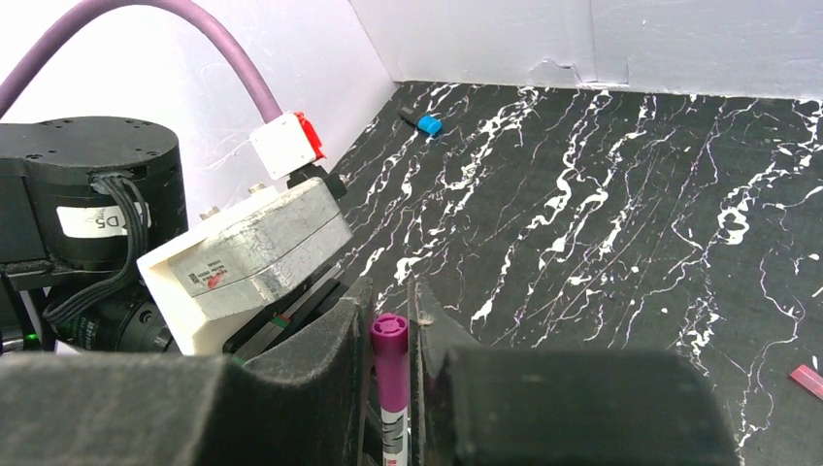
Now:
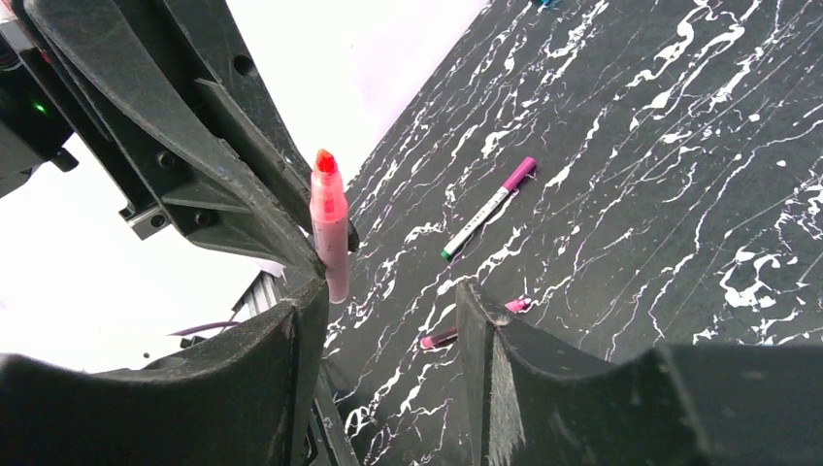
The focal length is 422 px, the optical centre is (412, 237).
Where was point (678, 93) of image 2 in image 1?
[572, 240]
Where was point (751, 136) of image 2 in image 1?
[637, 285]
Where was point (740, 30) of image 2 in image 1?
[605, 194]
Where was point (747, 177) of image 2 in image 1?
[644, 320]
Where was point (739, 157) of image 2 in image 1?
[633, 303]
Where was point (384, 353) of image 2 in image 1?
out of view
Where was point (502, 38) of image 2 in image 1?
[393, 161]
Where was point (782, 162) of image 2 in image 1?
[665, 309]
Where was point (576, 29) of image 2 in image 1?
[467, 166]
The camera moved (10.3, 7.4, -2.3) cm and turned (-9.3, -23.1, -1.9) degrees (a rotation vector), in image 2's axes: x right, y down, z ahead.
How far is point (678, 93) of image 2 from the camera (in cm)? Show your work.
Match in image 1: (572, 240)
Lens distortion: small
Corrected for the turn = (572, 240) rotated by (9.3, 23.1, 1.9) degrees = (823, 171)
Parallax in x = 823 − 678 = 145 px
Pixels from centre = 823 − 412 = 411 px
Depth = (focal length × move right − pixels from centre × move ahead) / parallax = (422 × 10.3 − 411 × (-2.3)) / 145 = (4346.6 − (-945.3)) / 145 = 5291.9 / 145 = 36.5 cm
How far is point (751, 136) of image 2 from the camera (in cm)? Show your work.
Match in image 1: (637, 285)
Lens distortion: small
Corrected for the turn = (637, 285) rotated by (9.3, 23.1, 1.9) degrees = (931, 235)
Parallax in x = 931 − 751 = 180 px
Pixels from centre = 931 − 412 = 519 px
Depth = (focal length × move right − pixels from centre × move ahead) / parallax = (422 × 10.3 − 519 × (-2.3)) / 180 = (4346.6 − (-1193.7)) / 180 = 5540.3 / 180 = 30.8 cm
